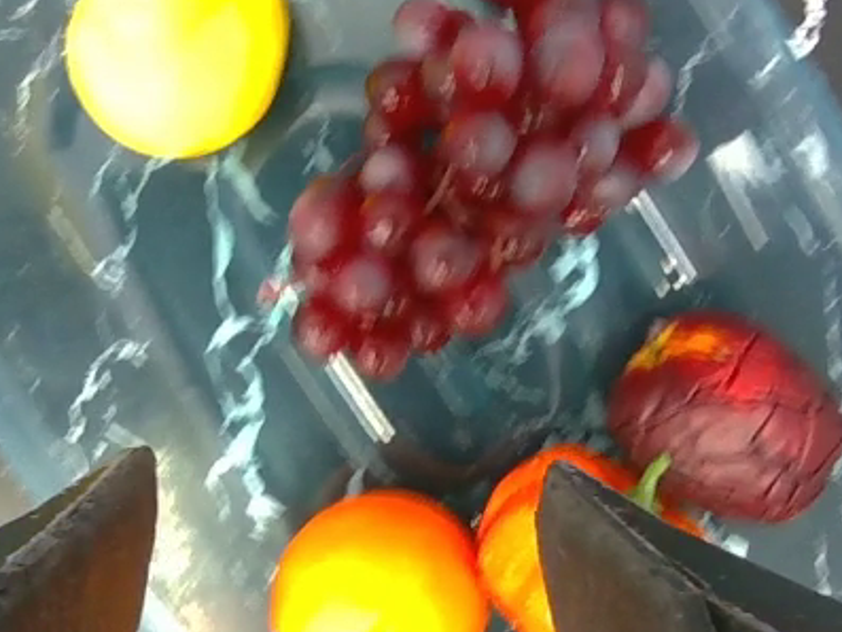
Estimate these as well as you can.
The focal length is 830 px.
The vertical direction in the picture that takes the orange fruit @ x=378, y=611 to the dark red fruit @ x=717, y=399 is up.
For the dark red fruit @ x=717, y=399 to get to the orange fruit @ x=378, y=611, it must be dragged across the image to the left.
